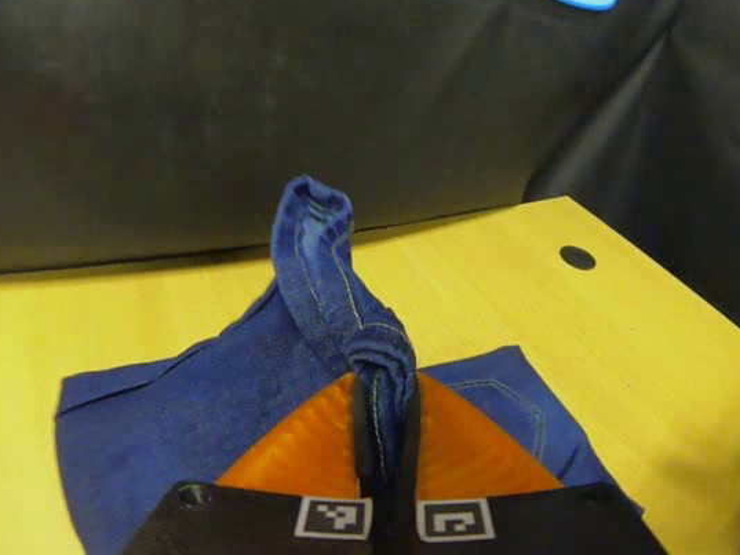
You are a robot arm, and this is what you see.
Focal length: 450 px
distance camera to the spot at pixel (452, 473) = 91mm.
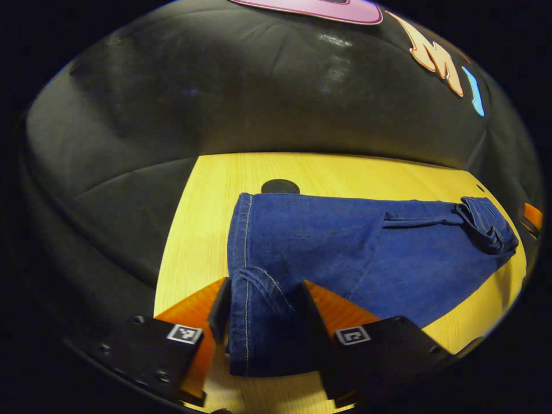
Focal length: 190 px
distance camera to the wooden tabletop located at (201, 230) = 224mm.
